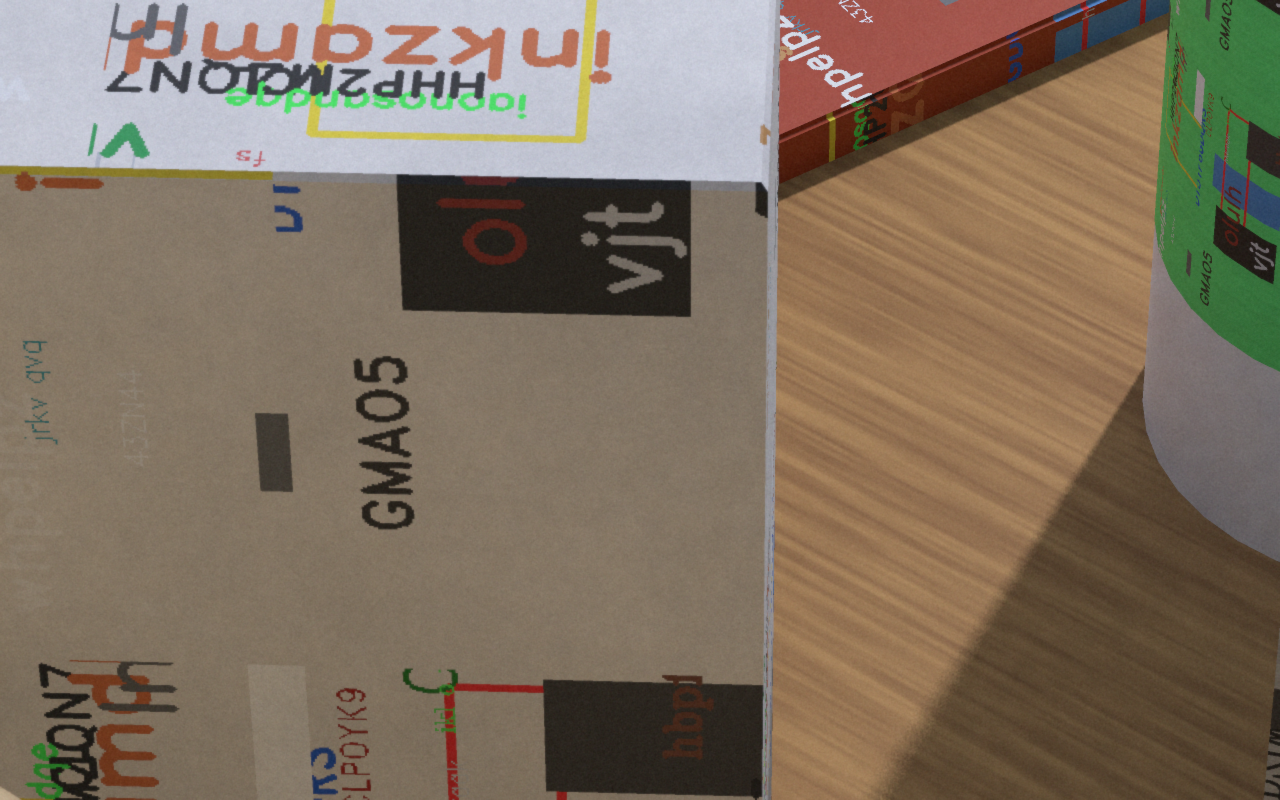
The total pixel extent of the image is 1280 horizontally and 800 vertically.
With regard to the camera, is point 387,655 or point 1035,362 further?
point 1035,362

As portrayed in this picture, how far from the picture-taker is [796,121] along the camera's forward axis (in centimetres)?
99.5

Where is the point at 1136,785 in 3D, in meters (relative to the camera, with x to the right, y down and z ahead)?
(0.078, 0.061, 0.887)

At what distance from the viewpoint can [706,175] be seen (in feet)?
2.140

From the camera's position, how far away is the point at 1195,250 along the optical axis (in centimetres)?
90.3

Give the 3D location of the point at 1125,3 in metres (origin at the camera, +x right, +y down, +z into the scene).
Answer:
(0.088, -0.072, 1.026)

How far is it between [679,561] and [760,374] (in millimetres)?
32

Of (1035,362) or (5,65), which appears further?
(1035,362)

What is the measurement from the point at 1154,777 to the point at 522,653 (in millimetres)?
211

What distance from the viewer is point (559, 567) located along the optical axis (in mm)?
692

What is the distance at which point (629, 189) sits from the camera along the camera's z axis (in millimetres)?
652

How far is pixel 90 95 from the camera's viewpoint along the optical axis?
0.664 m

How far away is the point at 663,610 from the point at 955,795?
19.8 centimetres

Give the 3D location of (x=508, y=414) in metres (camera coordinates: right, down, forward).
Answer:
(-0.016, 0.002, 0.676)

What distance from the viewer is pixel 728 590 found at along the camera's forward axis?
2.276ft

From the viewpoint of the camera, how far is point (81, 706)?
712 mm

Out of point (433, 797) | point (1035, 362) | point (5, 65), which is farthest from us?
point (1035, 362)

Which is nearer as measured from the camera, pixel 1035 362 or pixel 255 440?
pixel 255 440

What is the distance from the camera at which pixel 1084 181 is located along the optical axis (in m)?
0.999

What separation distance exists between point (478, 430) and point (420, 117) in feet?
0.135

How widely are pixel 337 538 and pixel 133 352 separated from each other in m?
0.038

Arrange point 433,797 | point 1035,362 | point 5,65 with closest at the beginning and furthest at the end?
1. point 5,65
2. point 433,797
3. point 1035,362

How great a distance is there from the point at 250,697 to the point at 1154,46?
0.363 meters
